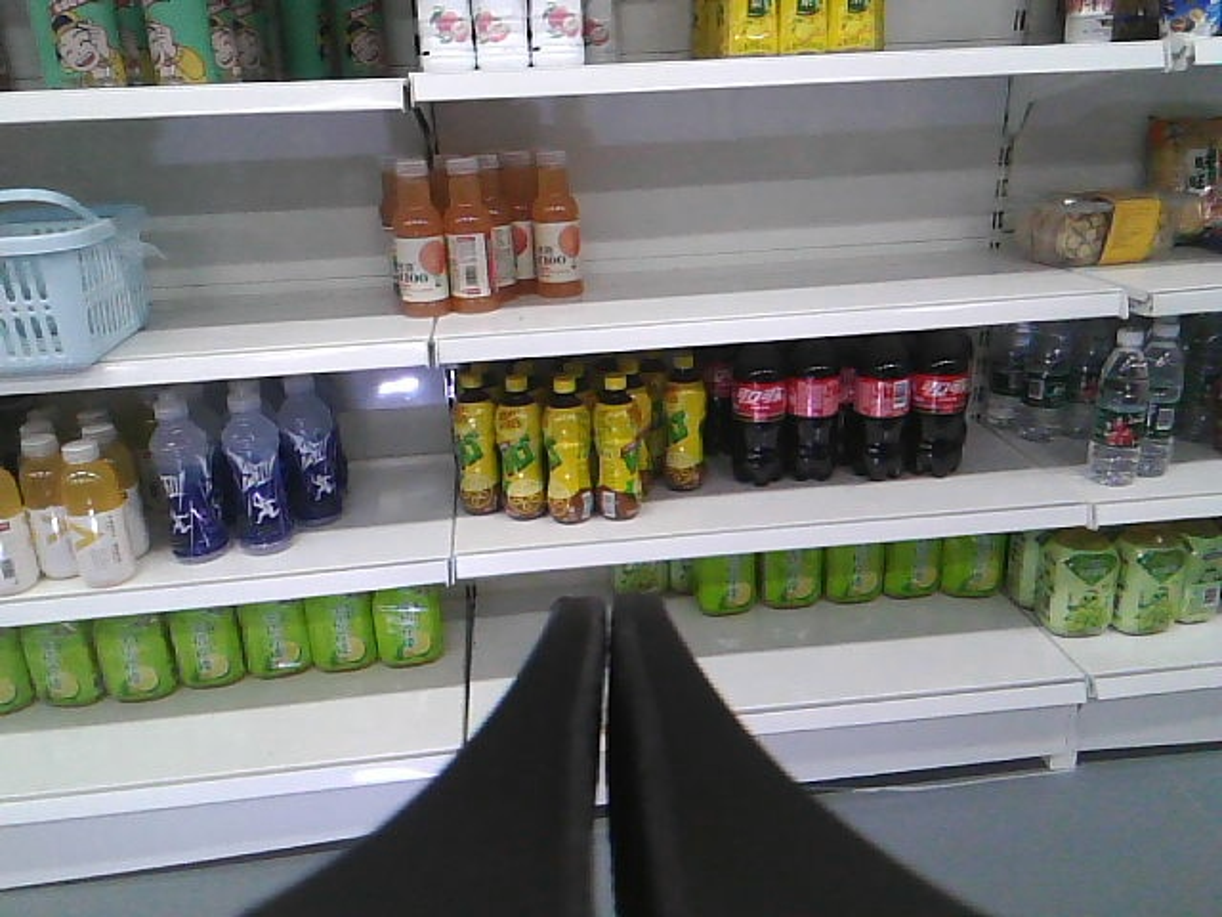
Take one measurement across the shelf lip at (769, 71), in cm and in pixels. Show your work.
Real size: about 87.2 cm
Edge pixels: (411, 88), (1163, 53)
Size in pixels = sqrt((1163 - 411)^2 + (88 - 53)^2) = 753 px
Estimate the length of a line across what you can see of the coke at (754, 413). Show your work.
Real size: about 7.2 cm
Edge pixels: (733, 413), (782, 415)
Size in pixels = sqrt((782 - 733)^2 + (415 - 413)^2) = 49 px
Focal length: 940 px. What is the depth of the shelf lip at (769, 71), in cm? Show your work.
Depth = focal length * real size / size in pixels = 940 * 87.2 / 753 = 108.9 cm
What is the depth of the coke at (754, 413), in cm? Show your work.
Depth = focal length * real size / size in pixels = 940 * 7.2 / 49 = 138.1 cm
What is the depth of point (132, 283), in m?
1.196
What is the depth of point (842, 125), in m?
1.453
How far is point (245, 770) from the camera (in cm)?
125.6
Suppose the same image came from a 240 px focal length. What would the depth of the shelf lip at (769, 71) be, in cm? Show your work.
Depth = focal length * real size / size in pixels = 240 * 87.2 / 753 = 27.8 cm
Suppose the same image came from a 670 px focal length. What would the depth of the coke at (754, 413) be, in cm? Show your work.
Depth = focal length * real size / size in pixels = 670 * 7.2 / 49 = 98.4 cm
